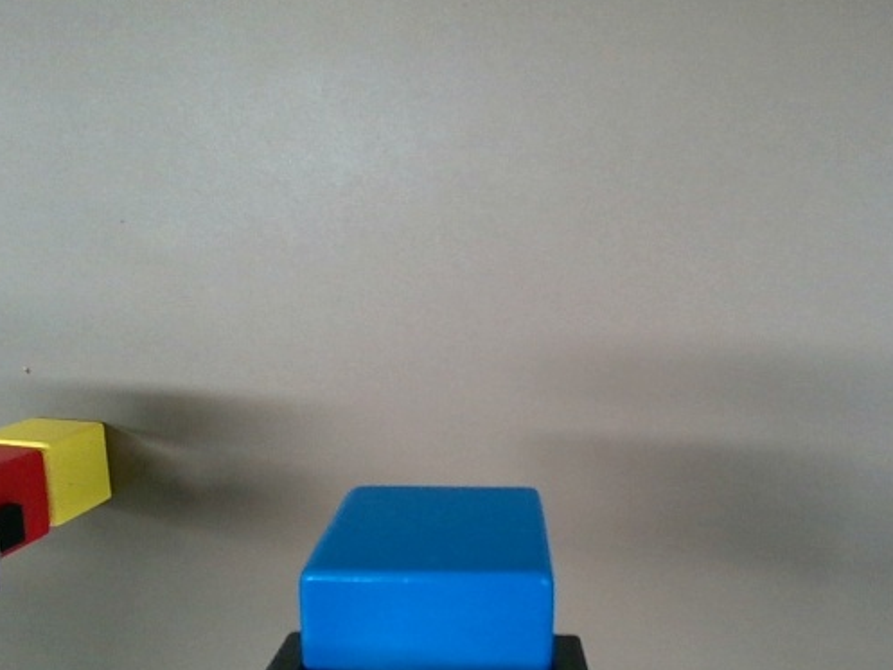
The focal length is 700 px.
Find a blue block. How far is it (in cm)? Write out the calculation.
Pixel: (426, 581)
Endpoints: (302, 636), (550, 636)
Span in pixels = 550 − 302 = 248 px
Real span ≈ 4.7 cm
Depth = focal length × real span ÷ span in pixels = 700 × 4.7 ÷ 248 = 13.3 cm
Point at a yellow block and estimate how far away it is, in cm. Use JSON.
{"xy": [74, 449], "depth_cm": 39.9}
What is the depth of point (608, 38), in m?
0.34
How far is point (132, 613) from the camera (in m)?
0.45
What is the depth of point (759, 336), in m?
0.36
